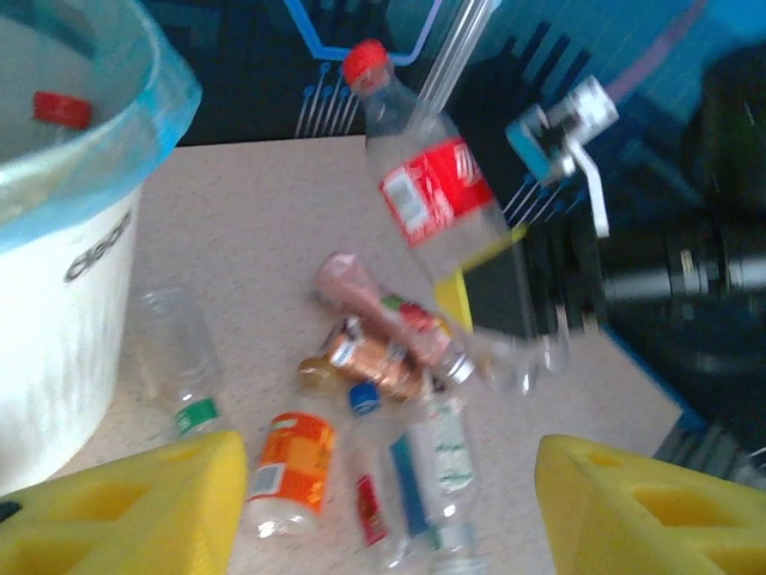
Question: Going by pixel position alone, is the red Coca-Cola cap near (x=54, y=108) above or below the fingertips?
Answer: above

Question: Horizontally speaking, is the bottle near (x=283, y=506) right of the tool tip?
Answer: no

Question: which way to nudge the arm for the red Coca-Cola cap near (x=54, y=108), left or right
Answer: left

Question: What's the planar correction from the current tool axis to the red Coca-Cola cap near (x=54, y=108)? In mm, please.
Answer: left by 213 mm / up by 41 mm

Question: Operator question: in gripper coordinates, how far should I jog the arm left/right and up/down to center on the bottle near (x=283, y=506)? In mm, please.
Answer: left by 78 mm / down by 228 mm

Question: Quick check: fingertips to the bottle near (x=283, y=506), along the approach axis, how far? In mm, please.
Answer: 163 mm

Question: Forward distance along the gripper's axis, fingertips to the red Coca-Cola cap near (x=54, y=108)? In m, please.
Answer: 0.239 m

